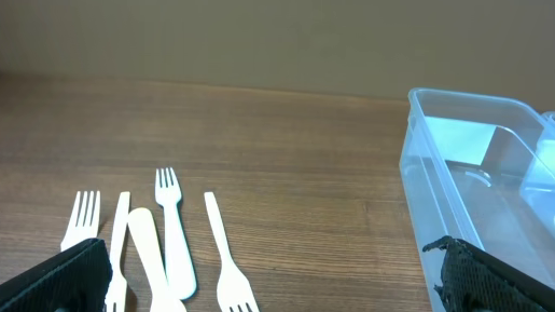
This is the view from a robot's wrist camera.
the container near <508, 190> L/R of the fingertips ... Right.
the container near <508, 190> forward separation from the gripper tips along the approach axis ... 26.6cm.
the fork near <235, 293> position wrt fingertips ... 3.2cm left, then 15.8cm down, then 11.6cm forward.
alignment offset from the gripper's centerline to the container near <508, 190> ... 27.1cm right, then 16.9cm down.
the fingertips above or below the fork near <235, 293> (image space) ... Above.
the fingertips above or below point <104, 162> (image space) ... Below.
